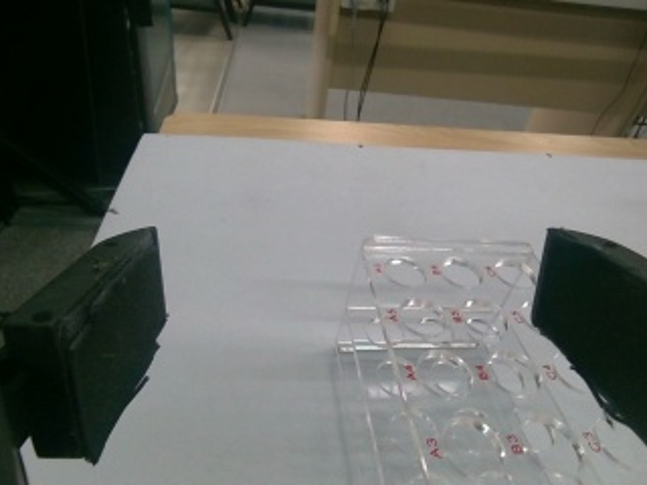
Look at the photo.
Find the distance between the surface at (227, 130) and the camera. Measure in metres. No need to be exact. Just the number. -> 0.46
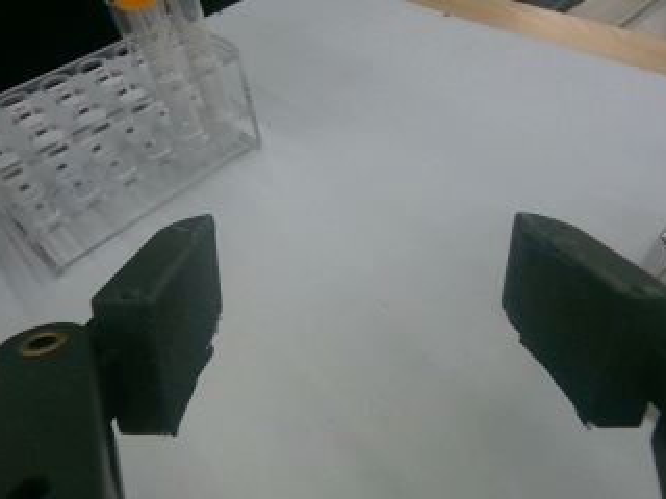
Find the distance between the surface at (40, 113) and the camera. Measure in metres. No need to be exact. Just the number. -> 0.24
